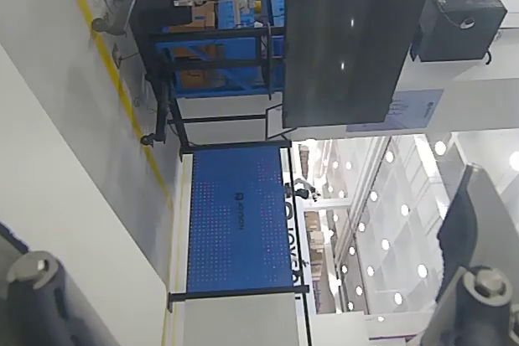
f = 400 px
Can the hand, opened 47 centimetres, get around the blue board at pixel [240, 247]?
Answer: no
